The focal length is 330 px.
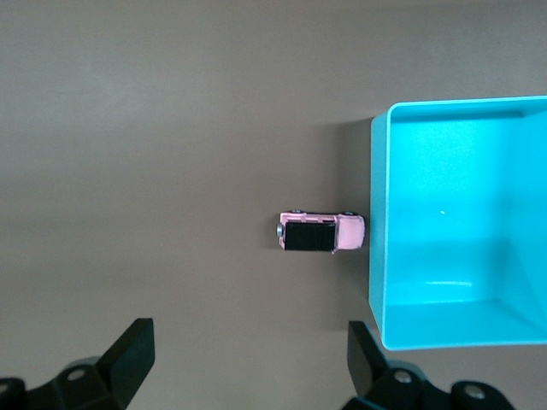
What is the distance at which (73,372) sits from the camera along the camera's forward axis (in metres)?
0.106

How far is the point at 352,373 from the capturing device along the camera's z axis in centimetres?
13.8

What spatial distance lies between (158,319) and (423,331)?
0.401 meters

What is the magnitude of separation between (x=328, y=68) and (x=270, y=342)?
43.0 cm

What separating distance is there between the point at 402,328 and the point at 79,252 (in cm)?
49.5

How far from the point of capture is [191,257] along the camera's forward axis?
1.676 ft

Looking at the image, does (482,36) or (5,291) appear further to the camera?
(5,291)

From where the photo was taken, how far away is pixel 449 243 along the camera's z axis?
1.654 ft

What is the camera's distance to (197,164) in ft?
1.579

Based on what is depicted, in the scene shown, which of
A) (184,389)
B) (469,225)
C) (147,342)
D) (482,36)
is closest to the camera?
(147,342)

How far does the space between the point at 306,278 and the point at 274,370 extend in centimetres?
17.2

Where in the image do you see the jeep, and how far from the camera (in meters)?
(320,231), 0.459 meters

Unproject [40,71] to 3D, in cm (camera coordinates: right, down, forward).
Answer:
(-32.8, -18.9, 45.7)

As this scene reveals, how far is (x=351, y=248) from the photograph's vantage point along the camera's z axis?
1.558 feet

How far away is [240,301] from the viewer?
1.723ft

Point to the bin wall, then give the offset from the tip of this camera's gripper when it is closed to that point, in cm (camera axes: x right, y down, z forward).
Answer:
[377, 255], offset (14.6, 0.6, 27.7)

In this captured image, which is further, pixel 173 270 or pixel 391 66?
pixel 173 270

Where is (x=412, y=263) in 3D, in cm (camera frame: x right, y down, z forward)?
(21.1, 8.9, 51.1)

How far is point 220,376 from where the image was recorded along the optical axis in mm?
552
